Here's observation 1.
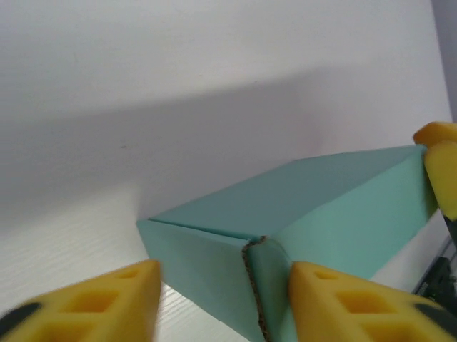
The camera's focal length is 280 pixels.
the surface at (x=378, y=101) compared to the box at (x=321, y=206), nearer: the box at (x=321, y=206)
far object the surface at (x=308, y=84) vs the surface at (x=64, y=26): the surface at (x=308, y=84)
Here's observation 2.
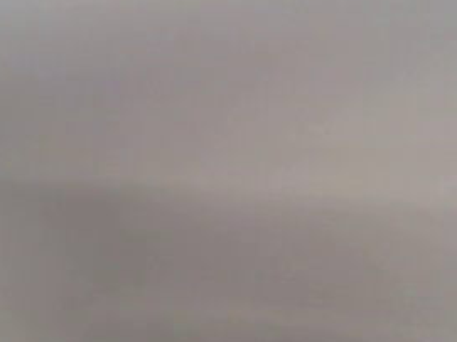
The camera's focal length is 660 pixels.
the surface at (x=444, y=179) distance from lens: 10.3in
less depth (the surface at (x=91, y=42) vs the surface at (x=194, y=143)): the surface at (x=194, y=143)
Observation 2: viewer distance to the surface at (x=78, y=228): 12.1in
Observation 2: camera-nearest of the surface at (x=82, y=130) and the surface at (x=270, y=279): the surface at (x=270, y=279)
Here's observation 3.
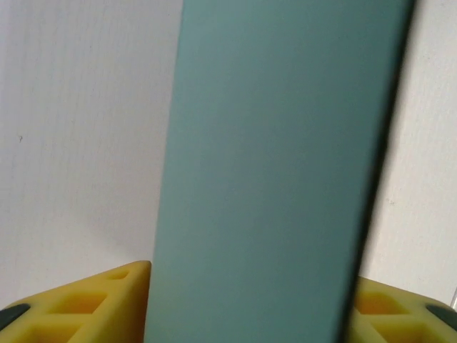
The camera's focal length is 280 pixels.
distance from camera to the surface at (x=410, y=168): 7.3in
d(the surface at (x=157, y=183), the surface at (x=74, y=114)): 2.1in
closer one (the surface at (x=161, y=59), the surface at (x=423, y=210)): the surface at (x=161, y=59)
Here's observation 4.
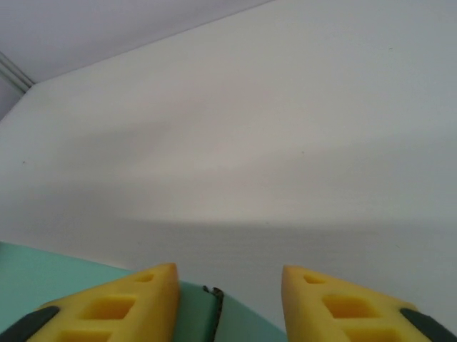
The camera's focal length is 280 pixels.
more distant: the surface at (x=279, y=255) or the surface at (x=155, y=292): the surface at (x=279, y=255)
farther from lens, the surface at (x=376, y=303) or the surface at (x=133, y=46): the surface at (x=133, y=46)
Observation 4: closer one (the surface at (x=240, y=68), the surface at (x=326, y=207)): the surface at (x=326, y=207)
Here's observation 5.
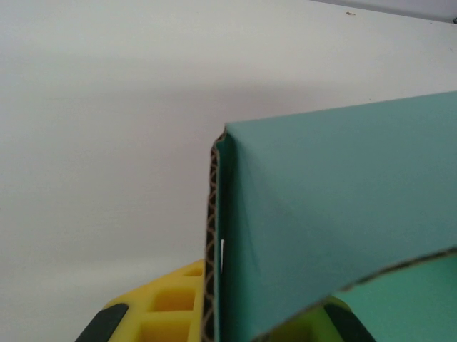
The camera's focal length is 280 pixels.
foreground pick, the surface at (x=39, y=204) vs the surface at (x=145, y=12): the surface at (x=39, y=204)
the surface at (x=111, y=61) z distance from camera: 11.4in
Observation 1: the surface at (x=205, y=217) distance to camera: 5.1in
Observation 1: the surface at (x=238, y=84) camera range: 8.6in
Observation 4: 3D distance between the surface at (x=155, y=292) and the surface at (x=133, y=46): 24.2in
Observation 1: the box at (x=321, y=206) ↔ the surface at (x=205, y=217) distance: 2.0in
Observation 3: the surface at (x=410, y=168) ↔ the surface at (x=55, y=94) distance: 8.5in
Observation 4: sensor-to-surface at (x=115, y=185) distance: 12.5in
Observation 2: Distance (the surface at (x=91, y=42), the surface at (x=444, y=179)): 9.8in
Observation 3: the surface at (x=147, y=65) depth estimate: 5.7in
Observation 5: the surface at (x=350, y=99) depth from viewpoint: 14.8in
